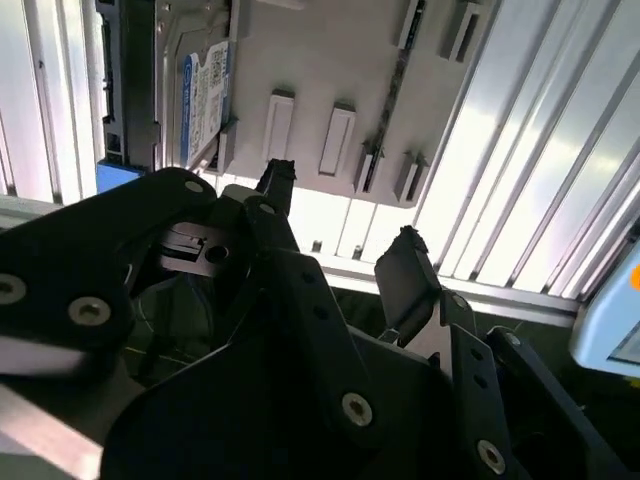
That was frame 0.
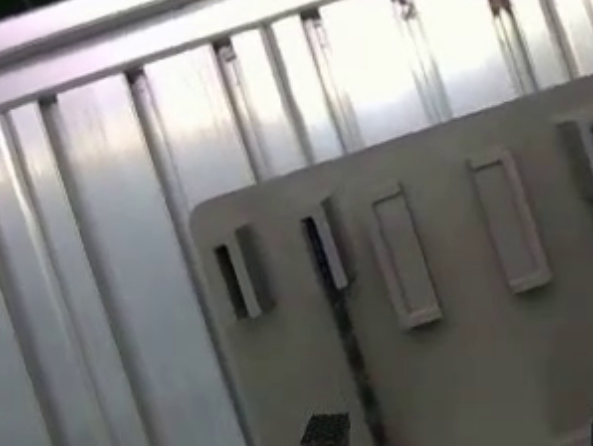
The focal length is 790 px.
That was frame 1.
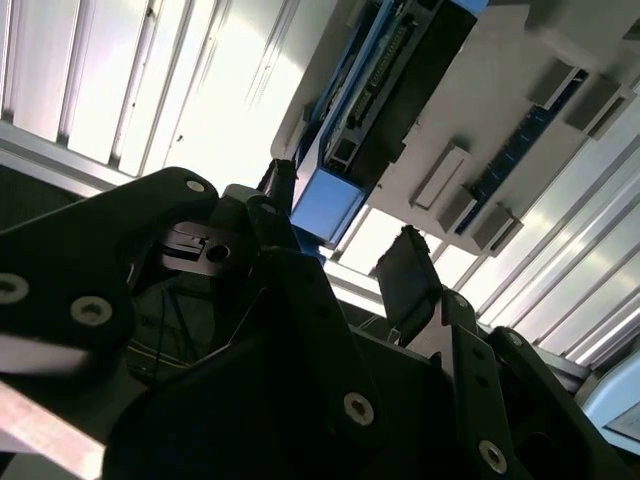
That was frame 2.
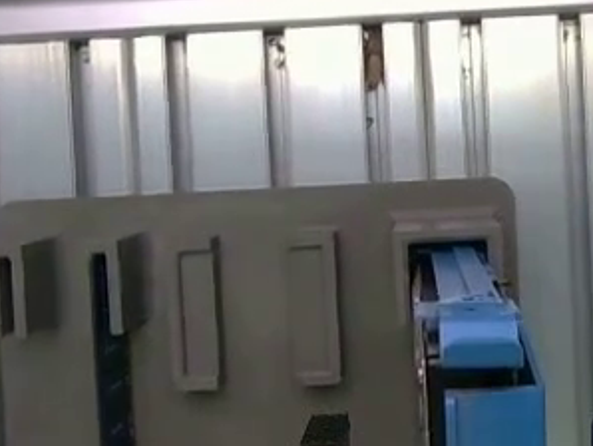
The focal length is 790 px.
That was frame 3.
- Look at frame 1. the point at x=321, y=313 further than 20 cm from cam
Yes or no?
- Yes
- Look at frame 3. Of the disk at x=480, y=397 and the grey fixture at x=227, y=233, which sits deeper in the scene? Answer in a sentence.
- From the camera's viewpoint, the farther of the disk at x=480, y=397 and the grey fixture at x=227, y=233 is the grey fixture.
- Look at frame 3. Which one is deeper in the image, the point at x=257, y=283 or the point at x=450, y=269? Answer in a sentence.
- When the point at x=450, y=269 and the point at x=257, y=283 are compared by camera distance, the farther is the point at x=257, y=283.
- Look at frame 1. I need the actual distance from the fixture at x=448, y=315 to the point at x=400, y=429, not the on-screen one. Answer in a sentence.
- The distance of the fixture at x=448, y=315 from the point at x=400, y=429 is about 5.2 cm.
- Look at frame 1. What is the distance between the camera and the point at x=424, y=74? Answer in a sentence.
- In camera coordinates, the point at x=424, y=74 has a depth of 33.3 cm.
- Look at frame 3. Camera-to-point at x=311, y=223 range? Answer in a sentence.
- Relative to the camera, the point at x=311, y=223 sits at a depth of 31.5 cm.
